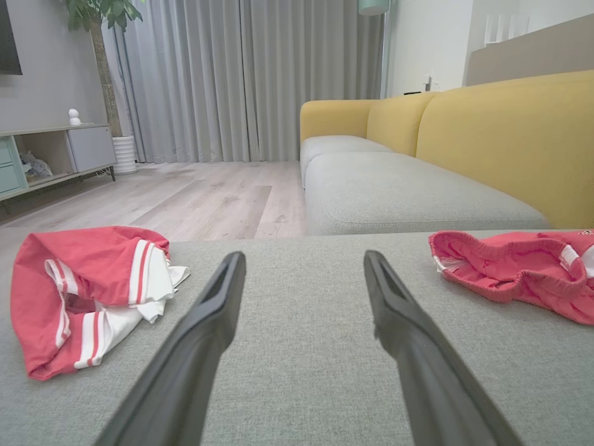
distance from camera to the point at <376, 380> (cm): 22.3
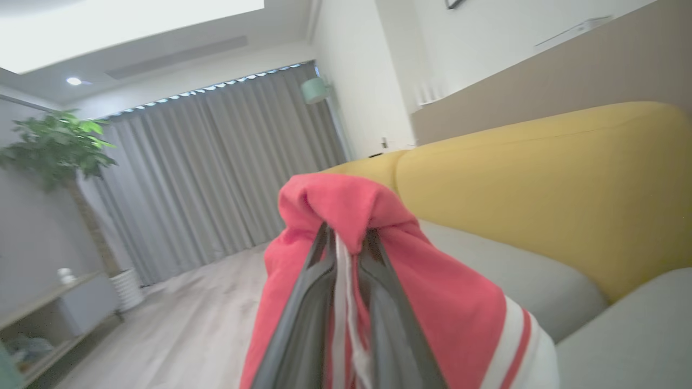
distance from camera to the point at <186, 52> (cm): 282.4
